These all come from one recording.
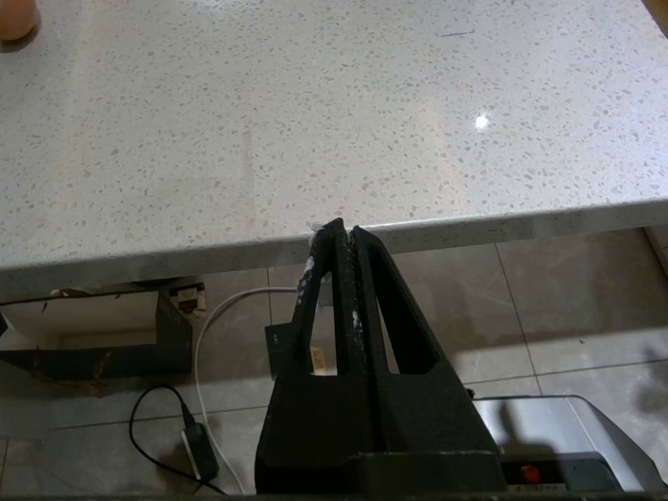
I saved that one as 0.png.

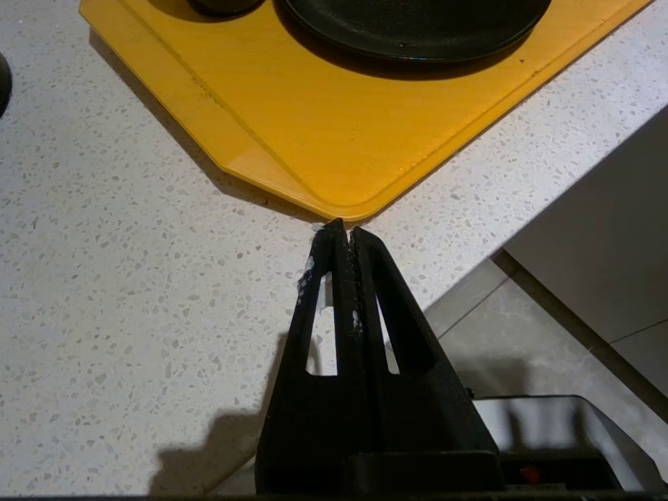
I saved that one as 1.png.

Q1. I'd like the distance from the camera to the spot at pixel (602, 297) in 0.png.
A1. 47.8 in

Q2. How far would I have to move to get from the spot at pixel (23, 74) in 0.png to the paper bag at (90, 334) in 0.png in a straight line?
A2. 30.0 in

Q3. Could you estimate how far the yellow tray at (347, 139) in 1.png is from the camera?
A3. 11.7 in

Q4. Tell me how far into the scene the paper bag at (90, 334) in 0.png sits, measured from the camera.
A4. 37.2 in

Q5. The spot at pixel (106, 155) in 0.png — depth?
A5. 11.4 in

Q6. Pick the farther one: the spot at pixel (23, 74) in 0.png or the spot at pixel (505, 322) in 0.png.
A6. the spot at pixel (505, 322) in 0.png

